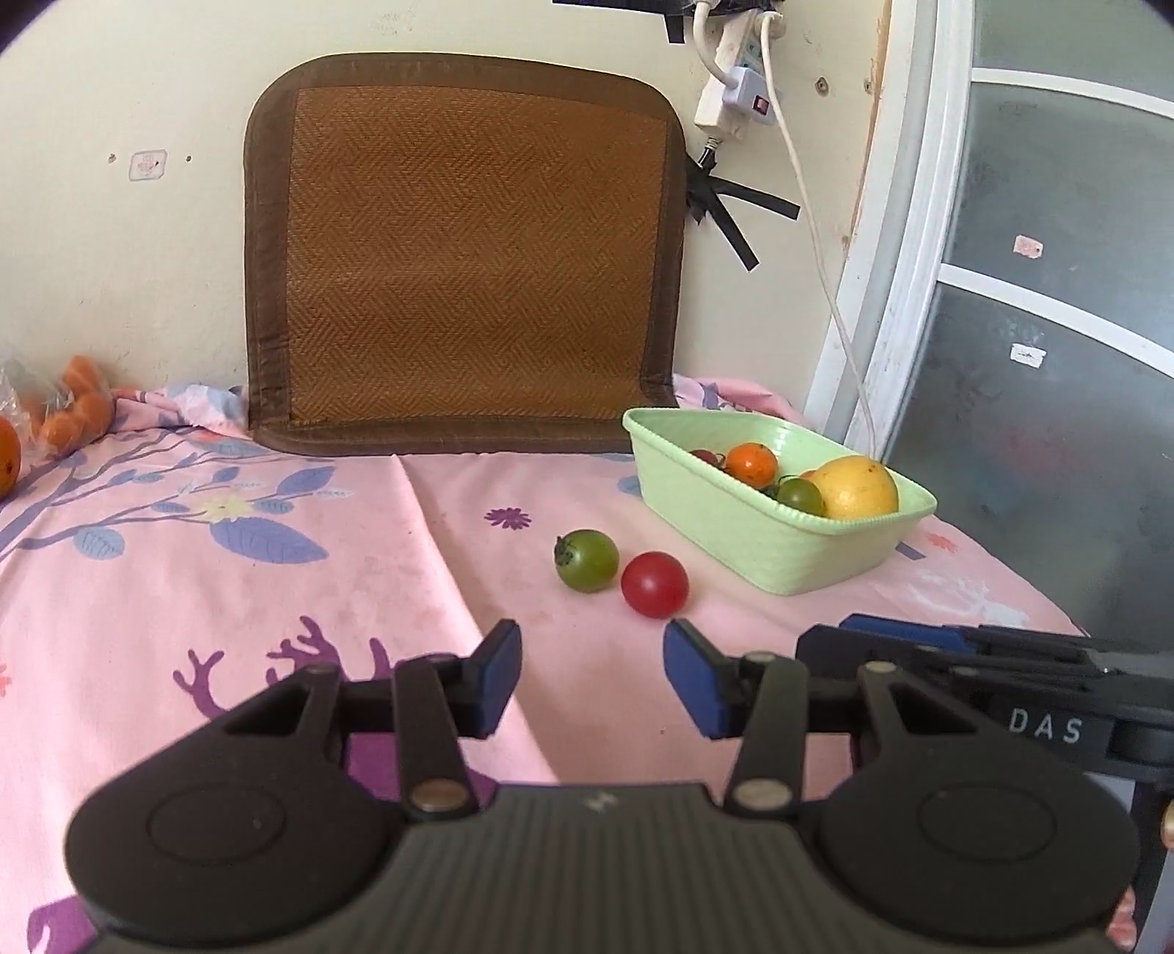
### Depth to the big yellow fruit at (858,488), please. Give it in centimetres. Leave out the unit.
29.3

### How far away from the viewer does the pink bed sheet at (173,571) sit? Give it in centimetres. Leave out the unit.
19.0

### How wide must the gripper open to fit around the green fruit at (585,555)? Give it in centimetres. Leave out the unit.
2.8

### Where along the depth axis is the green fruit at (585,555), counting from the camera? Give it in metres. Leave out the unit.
0.239

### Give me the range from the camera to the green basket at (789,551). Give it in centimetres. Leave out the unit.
25.6

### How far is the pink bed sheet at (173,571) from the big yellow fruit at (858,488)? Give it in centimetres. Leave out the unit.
35.8

